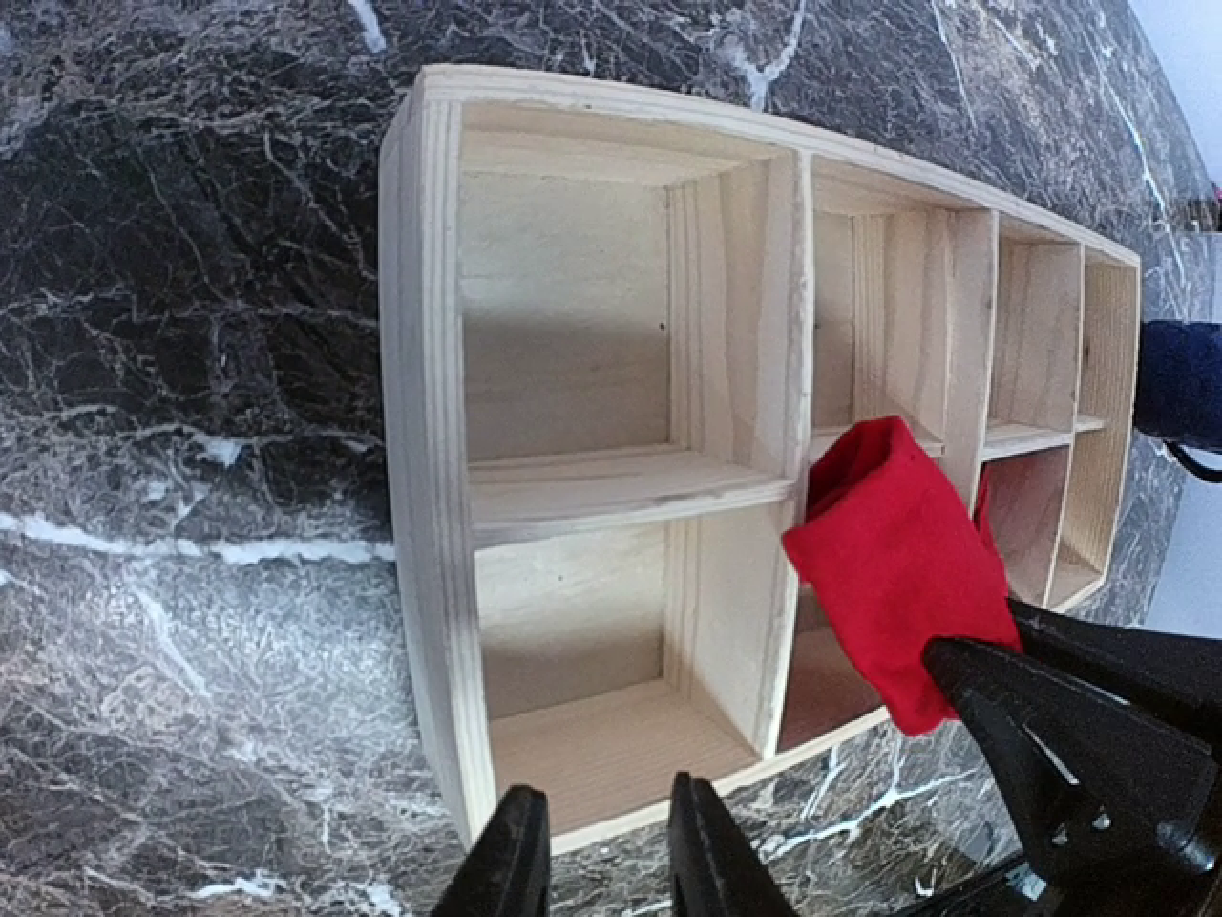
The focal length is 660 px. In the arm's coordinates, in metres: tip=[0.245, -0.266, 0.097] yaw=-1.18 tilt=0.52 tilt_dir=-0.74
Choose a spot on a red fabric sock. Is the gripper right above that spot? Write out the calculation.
Red fabric sock: at (888, 549)
Where the gripper would land: (454, 602)
Error right in the image ~ 0.074 m
Error up in the image ~ 0.024 m
Image right, in the arm's axes = (cos(yaw), sin(yaw)) = (cos(-1.18), sin(-1.18)) = (0.381, -0.925)
Image up, in the arm's axes = (-sin(yaw), cos(yaw)) = (0.925, 0.381)
Move = error right * image right + error up * image up = 0.074 * (0.381, -0.925) + 0.024 * (0.925, 0.381) = (0.050, -0.059) m
Target = tip + move = (0.245, -0.266) + (0.050, -0.059) = (0.295, -0.325) m
Distance to move = sqrt(0.050**2 + (-0.059)**2) = 0.077 m
Lined up (within 0.02 m)? 0.077 >= 0.02, so no
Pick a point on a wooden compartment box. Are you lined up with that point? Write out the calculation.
Wooden compartment box: at (652, 295)
Where the gripper would land: (454, 602)
Error right in the image ~ 0.059 m
Error up in the image ~ 0.077 m
Image right, in the arm's axes = (cos(yaw), sin(yaw)) = (cos(-1.18), sin(-1.18)) = (0.381, -0.925)
Image up, in the arm's axes = (-sin(yaw), cos(yaw)) = (0.925, 0.381)
Move = error right * image right + error up * image up = 0.059 * (0.381, -0.925) + 0.077 * (0.925, 0.381) = (0.094, -0.025) m
Target = tip + move = (0.245, -0.266) + (0.094, -0.025) = (0.339, -0.291) m
Distance to move = sqrt(0.094**2 + (-0.025)**2) = 0.097 m
Lined up (within 0.02 m)? 0.097 >= 0.02, so no
